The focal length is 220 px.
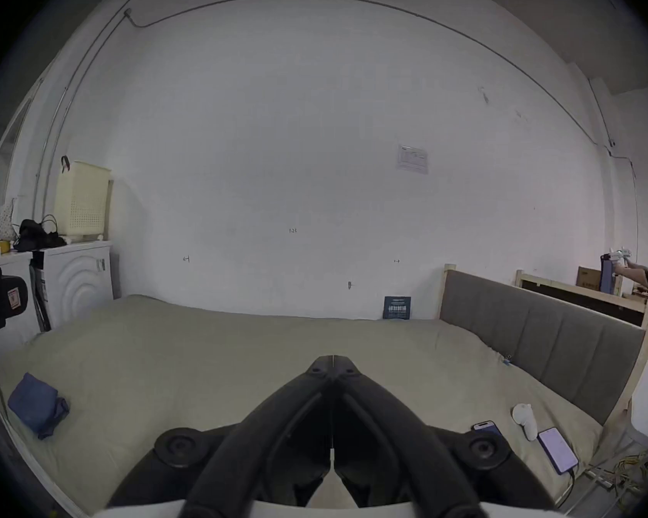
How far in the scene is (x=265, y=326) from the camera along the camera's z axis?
991 millimetres

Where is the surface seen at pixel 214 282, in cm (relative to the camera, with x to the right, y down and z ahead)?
(-63.4, 13.4, 116.2)

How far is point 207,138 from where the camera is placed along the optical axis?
107.1 cm

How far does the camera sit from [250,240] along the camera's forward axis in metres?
1.157

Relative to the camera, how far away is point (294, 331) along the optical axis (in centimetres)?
96.0

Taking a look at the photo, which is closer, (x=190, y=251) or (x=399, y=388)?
(x=399, y=388)

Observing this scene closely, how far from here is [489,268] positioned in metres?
1.301

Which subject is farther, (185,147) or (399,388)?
(185,147)

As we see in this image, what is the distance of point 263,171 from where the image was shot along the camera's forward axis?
3.689 ft

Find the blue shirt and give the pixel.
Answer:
(38,404)

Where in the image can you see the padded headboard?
(546, 335)

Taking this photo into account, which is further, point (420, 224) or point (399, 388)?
point (420, 224)

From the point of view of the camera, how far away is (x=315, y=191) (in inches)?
45.67

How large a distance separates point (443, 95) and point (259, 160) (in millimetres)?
1384

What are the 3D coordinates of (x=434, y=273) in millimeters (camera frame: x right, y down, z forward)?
(696, 92, 1264)

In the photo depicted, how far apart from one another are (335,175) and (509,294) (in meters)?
1.044

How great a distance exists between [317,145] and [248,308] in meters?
1.000

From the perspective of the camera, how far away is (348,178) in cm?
116.7

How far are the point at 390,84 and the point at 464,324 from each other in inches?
60.75
